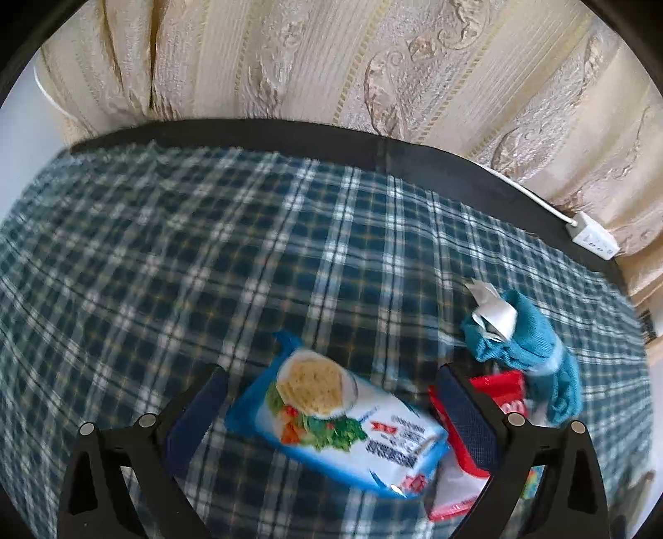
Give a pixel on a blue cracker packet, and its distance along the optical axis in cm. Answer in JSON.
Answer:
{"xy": [335, 423], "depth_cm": 9.1}

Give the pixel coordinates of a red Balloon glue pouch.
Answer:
(497,394)

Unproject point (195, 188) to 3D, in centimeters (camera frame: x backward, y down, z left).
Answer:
(-17.3, -8.3, 11.2)

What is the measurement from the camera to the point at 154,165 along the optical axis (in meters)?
0.18

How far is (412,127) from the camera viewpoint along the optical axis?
0.24 meters

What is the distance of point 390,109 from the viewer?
0.22m

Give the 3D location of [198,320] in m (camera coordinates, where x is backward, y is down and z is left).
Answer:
(-0.124, 0.015, 0.073)

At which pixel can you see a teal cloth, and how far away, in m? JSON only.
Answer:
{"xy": [526, 340], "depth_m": 0.106}

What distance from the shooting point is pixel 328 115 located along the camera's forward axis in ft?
0.79

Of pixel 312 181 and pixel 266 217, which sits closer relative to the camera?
pixel 266 217

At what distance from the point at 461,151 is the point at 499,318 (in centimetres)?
24.7

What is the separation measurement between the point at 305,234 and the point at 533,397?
18.8cm

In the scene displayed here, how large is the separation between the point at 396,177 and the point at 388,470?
224mm

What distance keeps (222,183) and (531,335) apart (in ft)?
0.78

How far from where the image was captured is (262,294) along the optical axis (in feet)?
0.45

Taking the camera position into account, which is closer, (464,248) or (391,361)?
(391,361)

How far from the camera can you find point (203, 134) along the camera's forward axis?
0.720ft

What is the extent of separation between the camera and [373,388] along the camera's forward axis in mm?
102

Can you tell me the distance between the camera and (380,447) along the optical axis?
8.8 cm

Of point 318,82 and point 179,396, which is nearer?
point 179,396
